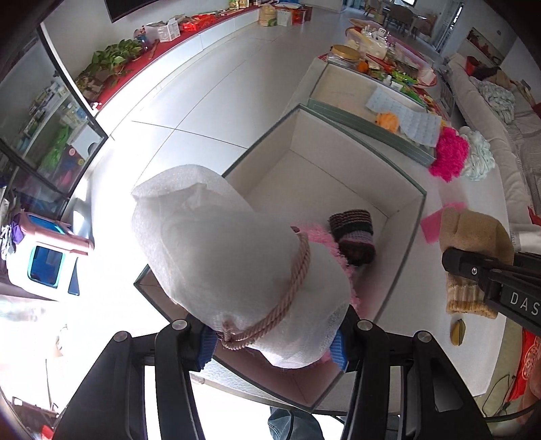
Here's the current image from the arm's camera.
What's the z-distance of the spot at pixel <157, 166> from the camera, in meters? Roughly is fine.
0.92m.

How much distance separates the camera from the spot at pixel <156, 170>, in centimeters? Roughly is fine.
Somewhere near 91cm.

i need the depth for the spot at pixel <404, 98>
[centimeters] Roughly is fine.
38cm or so.

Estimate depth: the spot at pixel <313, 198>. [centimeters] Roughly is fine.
It's about 30cm away.

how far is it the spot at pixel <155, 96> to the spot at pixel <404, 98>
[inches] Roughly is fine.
My estimate is 60in.

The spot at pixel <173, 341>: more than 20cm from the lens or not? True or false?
False.

